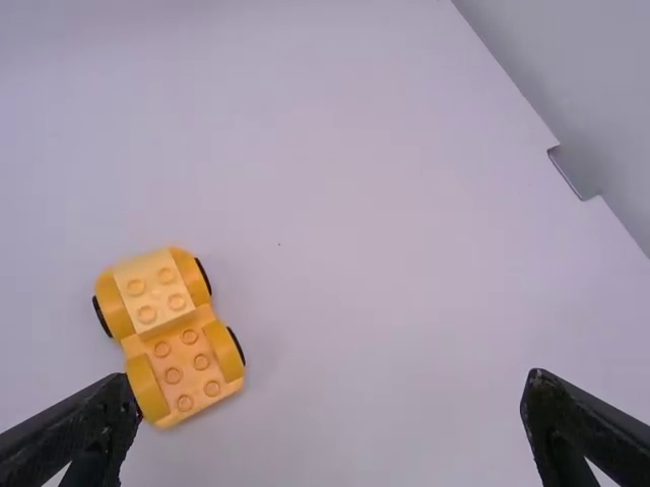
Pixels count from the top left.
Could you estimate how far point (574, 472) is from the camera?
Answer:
7.9 cm
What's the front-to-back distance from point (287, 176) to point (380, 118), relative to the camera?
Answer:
5.3 cm
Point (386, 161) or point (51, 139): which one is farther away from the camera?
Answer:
point (386, 161)
